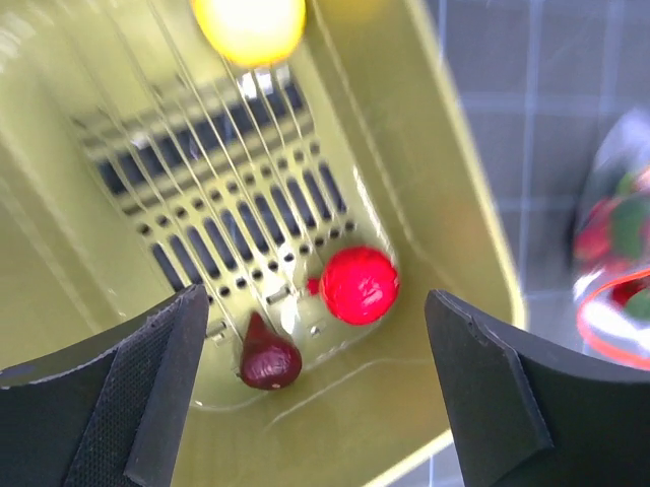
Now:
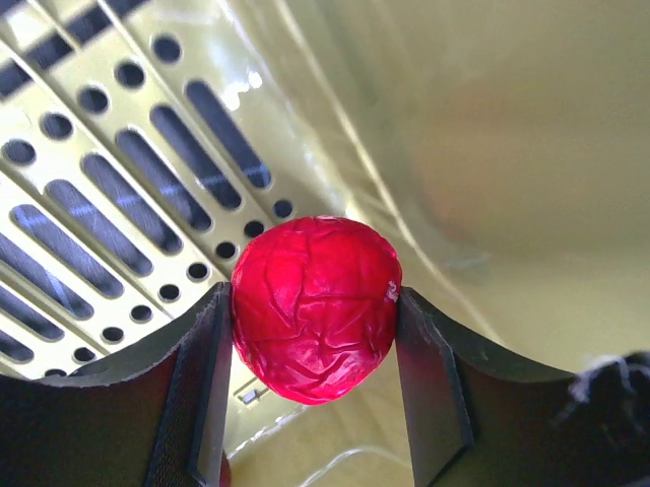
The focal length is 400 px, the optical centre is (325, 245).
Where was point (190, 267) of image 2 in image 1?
[301, 246]
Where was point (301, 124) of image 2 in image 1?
[363, 187]
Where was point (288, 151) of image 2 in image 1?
[356, 198]
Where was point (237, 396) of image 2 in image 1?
[308, 329]
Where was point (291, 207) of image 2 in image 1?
[353, 226]
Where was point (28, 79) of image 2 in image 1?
[263, 153]
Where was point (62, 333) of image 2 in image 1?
[235, 268]
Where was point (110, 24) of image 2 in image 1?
[297, 137]
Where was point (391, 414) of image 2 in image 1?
[395, 342]
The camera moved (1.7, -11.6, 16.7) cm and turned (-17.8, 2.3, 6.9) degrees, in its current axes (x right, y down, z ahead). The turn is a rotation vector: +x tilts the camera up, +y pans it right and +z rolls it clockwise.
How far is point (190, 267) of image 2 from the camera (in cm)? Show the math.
Same point in image 1: (301, 246)
Lens distortion: small
With the camera's turn undone = (301, 246) rotated by (17.8, -2.3, -6.9) degrees = (276, 122)
Shift in y = 122 − 267 = -145 px
Pixels from centre = 122 − 245 = -123 px
Depth = (focal length × move down − pixels from centre × move ahead) ÷ shift = (400 × (-11.6) − (-123) × 16.7) ÷ (-145) = (-4640 − (-2054.1)) ÷ (-145) = -2585.9 ÷ (-145) = 17.8 cm
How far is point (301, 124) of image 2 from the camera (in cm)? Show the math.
Same point in image 1: (363, 187)
Lens distortion: small
With the camera's turn undone = (363, 187) rotated by (17.8, -2.3, -6.9) degrees = (334, 46)
Shift in y = 46 − 124 = -78 px
Pixels from centre = 46 − 245 = -199 px
Depth = (focal length × move down − pixels from centre × move ahead) ÷ shift = (400 × (-11.6) − (-199) × 16.7) ÷ (-78) = (-4640 − (-3323.3)) ÷ (-78) = -1316.7 ÷ (-78) = 16.9 cm
